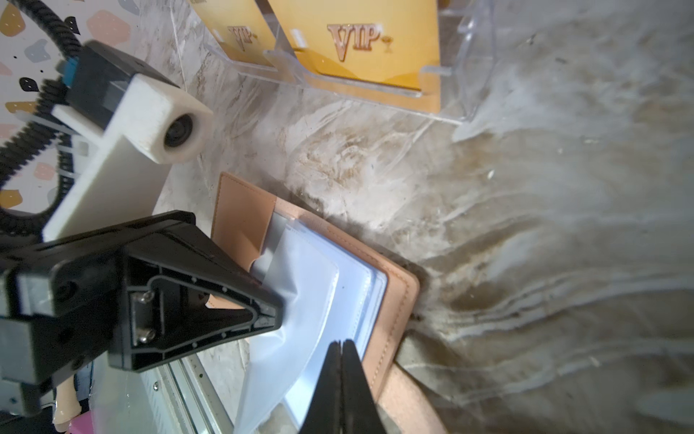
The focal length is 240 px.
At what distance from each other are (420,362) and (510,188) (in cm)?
7.6

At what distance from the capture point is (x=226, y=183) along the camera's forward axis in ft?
0.583

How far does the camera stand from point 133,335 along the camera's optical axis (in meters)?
0.122

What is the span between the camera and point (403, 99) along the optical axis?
0.109m

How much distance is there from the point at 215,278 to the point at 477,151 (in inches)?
5.25

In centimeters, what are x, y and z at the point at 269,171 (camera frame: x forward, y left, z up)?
(17.8, 5.4, 3.0)

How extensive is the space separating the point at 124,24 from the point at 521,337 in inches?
28.91

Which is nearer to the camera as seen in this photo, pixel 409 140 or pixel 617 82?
pixel 617 82

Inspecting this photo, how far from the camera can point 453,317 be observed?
99 millimetres

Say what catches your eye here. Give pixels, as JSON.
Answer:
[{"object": "clear sleeve", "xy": [311, 300]}]

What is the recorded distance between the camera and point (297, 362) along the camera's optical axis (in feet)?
0.448

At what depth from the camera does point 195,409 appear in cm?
24.3

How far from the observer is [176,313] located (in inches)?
5.41

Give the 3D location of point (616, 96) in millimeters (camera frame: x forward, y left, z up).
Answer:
(72, -82, 33)

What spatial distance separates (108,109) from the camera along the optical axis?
0.104 metres

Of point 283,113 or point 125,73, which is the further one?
point 283,113

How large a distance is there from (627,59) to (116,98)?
18.2 centimetres

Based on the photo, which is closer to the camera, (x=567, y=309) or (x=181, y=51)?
(x=567, y=309)
